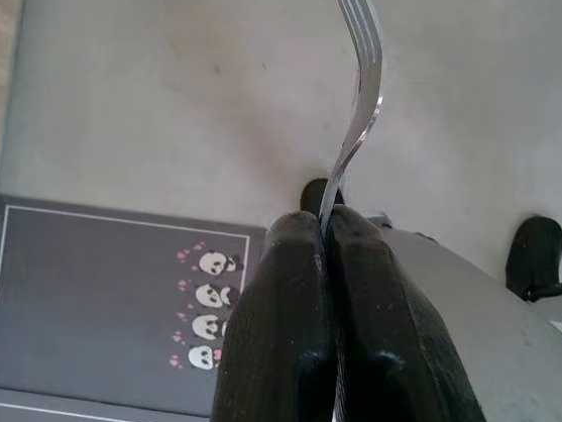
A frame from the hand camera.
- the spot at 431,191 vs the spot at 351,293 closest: spot at 351,293
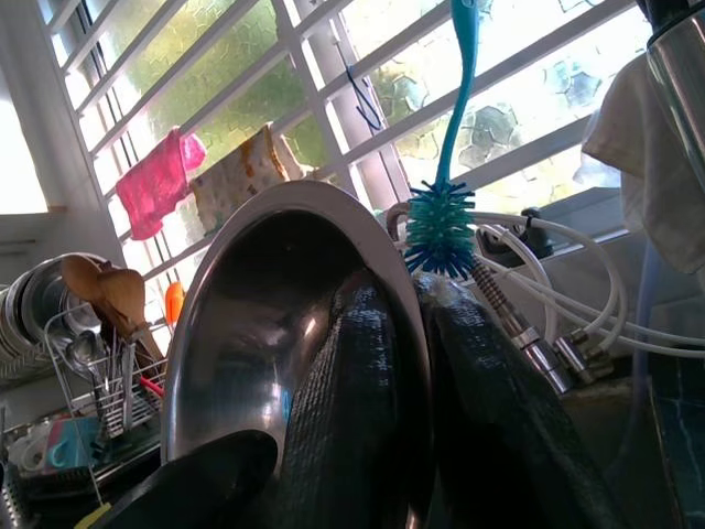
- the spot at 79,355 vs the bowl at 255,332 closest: bowl at 255,332
